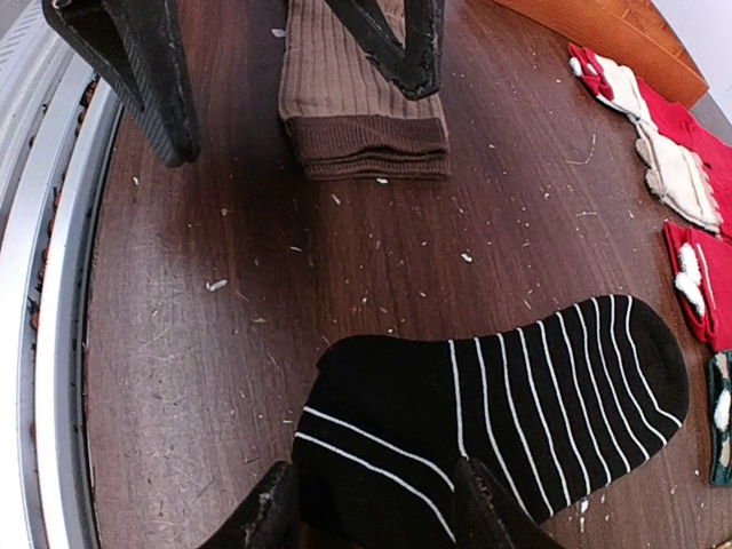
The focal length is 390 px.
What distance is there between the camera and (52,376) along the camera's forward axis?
0.106 m

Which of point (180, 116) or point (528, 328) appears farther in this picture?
point (528, 328)

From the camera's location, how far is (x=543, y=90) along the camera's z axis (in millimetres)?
239

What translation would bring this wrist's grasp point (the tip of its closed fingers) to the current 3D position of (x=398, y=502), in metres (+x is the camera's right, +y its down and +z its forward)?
(0.007, 0.020, 0.018)

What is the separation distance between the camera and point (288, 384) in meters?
0.127

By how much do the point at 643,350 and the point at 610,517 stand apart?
3.14 inches

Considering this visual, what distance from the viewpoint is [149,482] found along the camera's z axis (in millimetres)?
102

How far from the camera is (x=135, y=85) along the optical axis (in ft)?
0.241

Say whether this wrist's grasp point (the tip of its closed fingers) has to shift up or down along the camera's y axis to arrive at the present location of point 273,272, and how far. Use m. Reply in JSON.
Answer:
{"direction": "up", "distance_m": 0.054}

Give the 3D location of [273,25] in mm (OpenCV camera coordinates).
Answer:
(-63, -158, 210)

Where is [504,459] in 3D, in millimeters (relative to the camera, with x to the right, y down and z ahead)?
(49, 69, 125)

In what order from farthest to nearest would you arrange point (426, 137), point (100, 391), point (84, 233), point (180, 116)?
point (426, 137), point (84, 233), point (100, 391), point (180, 116)

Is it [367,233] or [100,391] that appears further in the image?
[367,233]

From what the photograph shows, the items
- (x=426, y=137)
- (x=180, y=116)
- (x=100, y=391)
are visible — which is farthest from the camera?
(x=426, y=137)

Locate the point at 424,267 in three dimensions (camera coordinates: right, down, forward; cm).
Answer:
(2.2, -0.2, 15.7)

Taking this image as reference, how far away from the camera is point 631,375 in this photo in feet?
0.484

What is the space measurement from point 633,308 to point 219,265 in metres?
0.191

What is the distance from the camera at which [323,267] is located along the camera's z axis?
5.81 inches

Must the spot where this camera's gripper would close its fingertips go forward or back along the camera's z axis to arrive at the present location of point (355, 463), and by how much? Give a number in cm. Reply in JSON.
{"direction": "forward", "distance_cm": 2.2}

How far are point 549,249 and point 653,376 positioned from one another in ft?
0.271

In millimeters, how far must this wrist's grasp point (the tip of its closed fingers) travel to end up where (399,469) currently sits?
27

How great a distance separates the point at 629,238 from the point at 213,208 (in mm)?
222

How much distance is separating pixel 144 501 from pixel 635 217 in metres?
0.286

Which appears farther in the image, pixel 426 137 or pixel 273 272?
pixel 426 137

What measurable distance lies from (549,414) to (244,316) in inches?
4.83

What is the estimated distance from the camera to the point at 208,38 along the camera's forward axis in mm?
195

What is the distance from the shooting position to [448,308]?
5.96 inches
